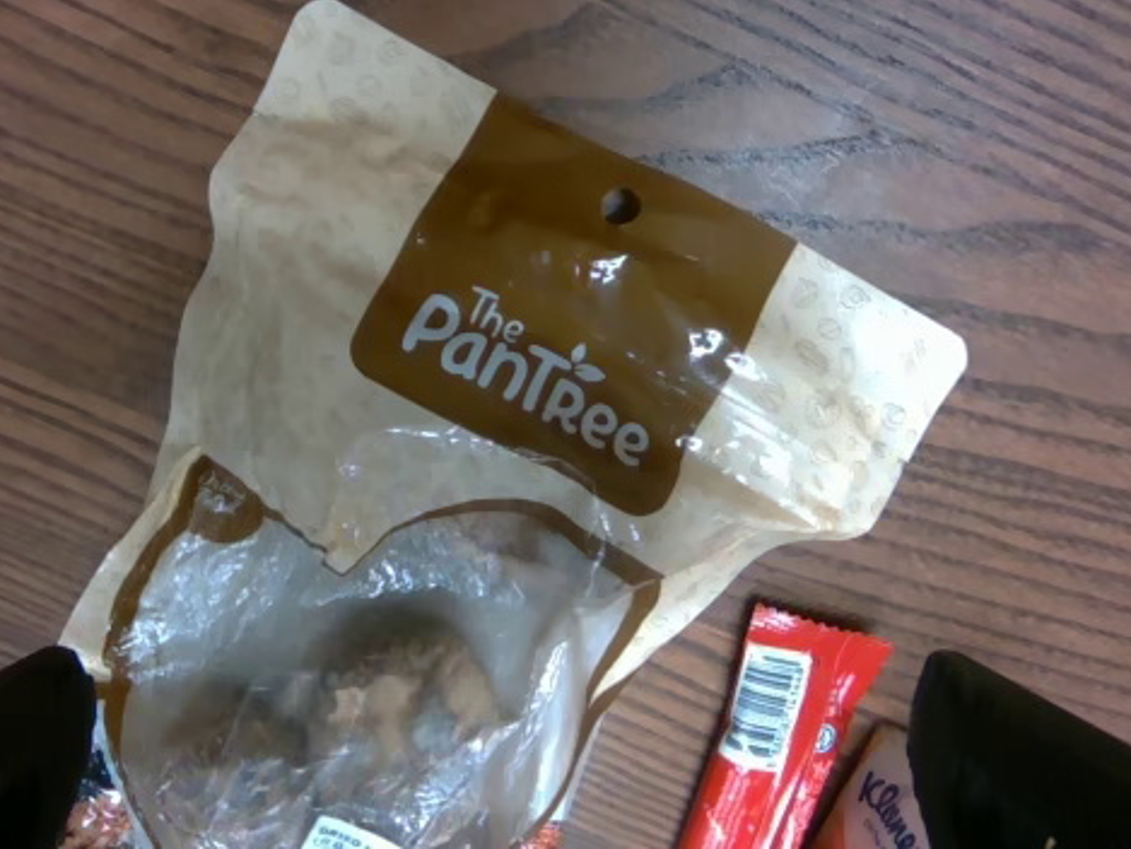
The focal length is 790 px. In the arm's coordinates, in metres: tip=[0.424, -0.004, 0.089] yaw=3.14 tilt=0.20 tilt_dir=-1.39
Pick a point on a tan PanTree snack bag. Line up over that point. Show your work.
Tan PanTree snack bag: pixel (546, 391)
Going straight down, the gripper lands at: (499, 497)
Error right in the picture ≈ 0.009 m
Error up in the picture ≈ 0.022 m
Picture right, in the arm's axes = (cos(yaw), sin(yaw)) = (cos(3.14), sin(3.14)) = (-1.000, 0.002)
Picture up, in the arm's axes = (-sin(yaw), cos(yaw)) = (-0.002, -1.000)
Move = error right × picture right + error up × picture up = 0.009 × (-1.000, 0.002) + 0.022 × (-0.002, -1.000) = (-0.009, -0.022) m
Goal = tip + move = (0.424, -0.004) + (-0.009, -0.022) = (0.415, -0.026) m
Distance to move = √((-0.009)² + (-0.022)²) = 0.024 m
Lined up to begin with (within 0.02 m)? 0.024 ≥ 0.02, so no
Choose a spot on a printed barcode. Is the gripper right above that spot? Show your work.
Printed barcode: pixel (775, 671)
Going straight down, the gripper lands at: (499, 497)
Error right in the picture ≈ 0.067 m
Error up in the picture ≈ -0.051 m
Picture right, in the arm's axes = (cos(yaw), sin(yaw)) = (cos(3.14), sin(3.14)) = (-1.000, 0.002)
Picture up, in the arm's axes = (-sin(yaw), cos(yaw)) = (-0.002, -1.000)
Move = error right × picture right + error up × picture up = 0.067 × (-1.000, 0.002) + (-0.051) × (-0.002, -1.000) = (-0.067, 0.051) m
Goal = tip + move = (0.424, -0.004) + (-0.067, 0.051) = (0.357, 0.047) m
Distance to move = √((-0.067)² + 0.051²) = 0.084 m
Lined up (within 0.02 m)? 0.084 ≥ 0.02, so no
